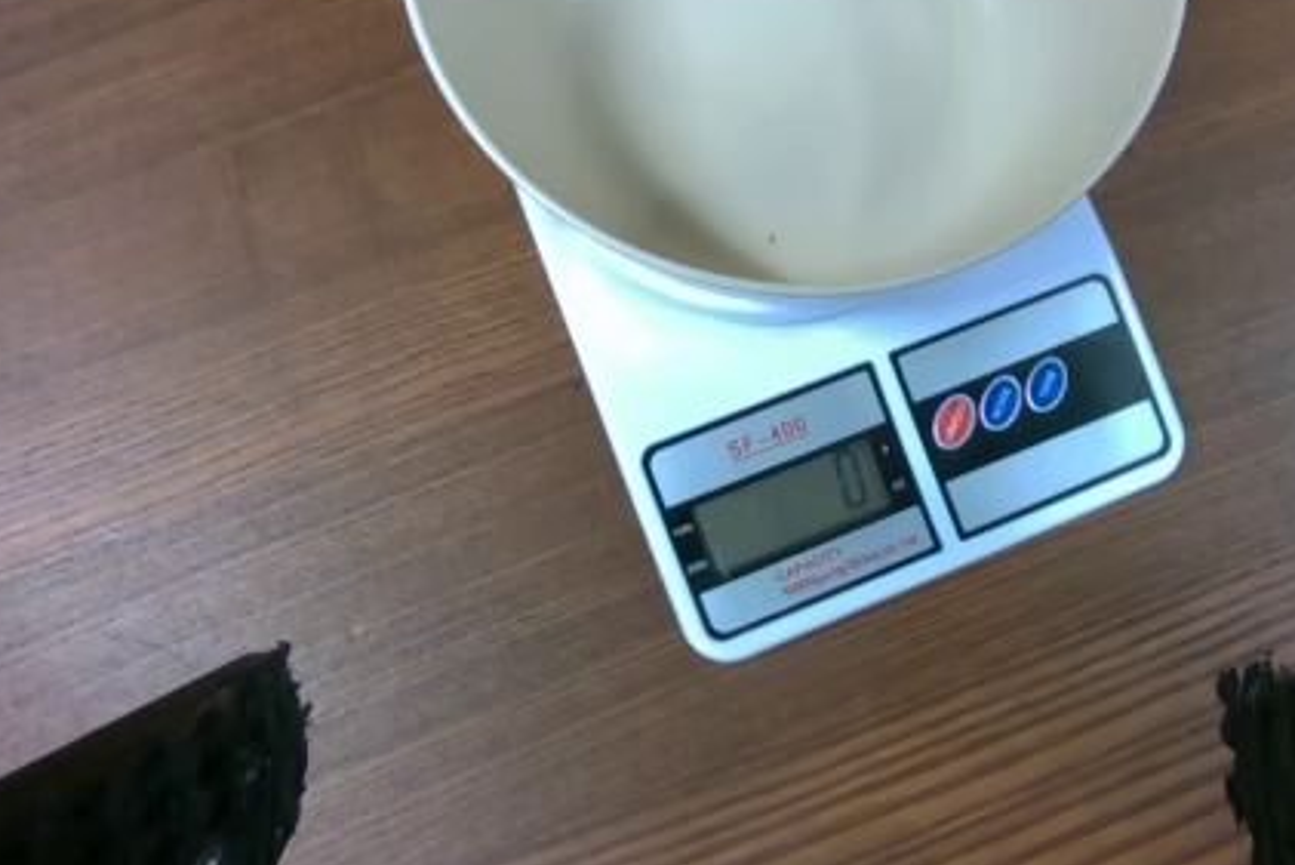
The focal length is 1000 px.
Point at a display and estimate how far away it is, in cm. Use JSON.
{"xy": [792, 509], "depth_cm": 27.0}
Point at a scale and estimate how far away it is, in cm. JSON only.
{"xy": [865, 435], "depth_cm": 27.3}
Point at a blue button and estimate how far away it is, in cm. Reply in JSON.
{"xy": [1050, 374], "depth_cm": 28.0}
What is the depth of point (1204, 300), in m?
0.310
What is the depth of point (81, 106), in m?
0.295
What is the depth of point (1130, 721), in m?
0.286
